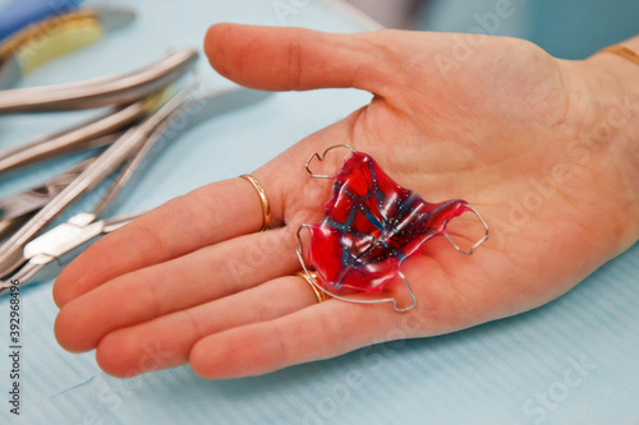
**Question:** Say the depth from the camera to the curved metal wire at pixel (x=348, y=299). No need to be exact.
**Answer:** 284mm

